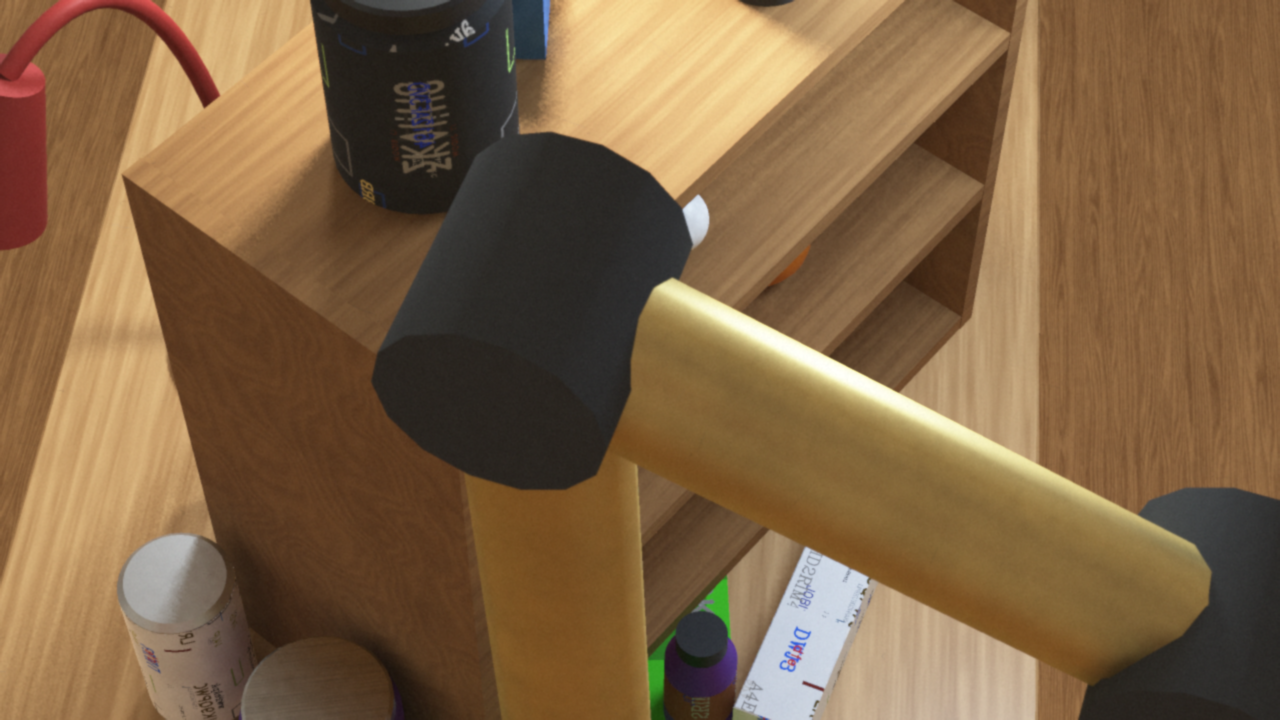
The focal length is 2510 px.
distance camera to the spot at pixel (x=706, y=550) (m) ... 1.55
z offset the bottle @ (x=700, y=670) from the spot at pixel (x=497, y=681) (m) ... 0.31
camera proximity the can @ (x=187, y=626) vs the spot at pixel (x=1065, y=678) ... can @ (x=187, y=626)
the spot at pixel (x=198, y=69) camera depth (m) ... 1.42
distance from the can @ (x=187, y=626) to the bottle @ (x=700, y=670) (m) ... 0.29
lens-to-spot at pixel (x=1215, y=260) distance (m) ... 2.84
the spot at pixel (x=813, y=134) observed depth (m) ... 1.39
